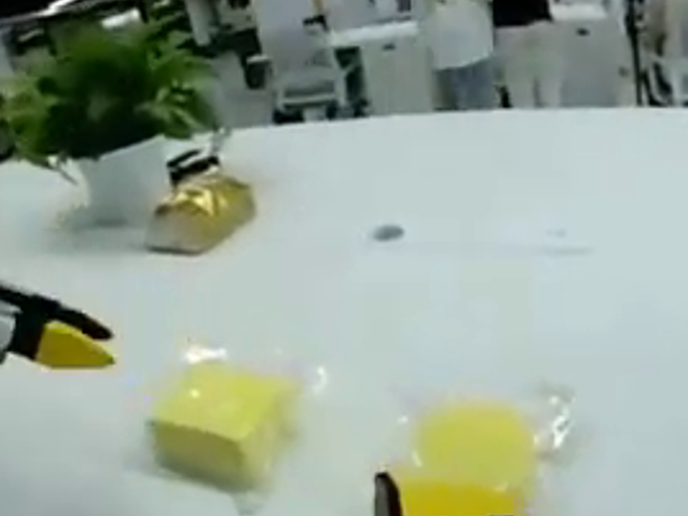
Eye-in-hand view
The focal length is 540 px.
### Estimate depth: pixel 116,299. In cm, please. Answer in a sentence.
Pixel 116,299 is at a depth of 61.4 cm.

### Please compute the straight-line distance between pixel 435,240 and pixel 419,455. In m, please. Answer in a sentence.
The vector from pixel 435,240 to pixel 419,455 has a length of 0.356 m.

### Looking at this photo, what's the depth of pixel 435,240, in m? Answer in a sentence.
From the lens, pixel 435,240 is about 0.629 m away.

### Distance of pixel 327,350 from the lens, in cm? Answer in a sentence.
Pixel 327,350 is at a depth of 47.1 cm.

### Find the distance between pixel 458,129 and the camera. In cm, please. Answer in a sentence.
In camera coordinates, pixel 458,129 has a depth of 102.5 cm.

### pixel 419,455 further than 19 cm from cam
yes

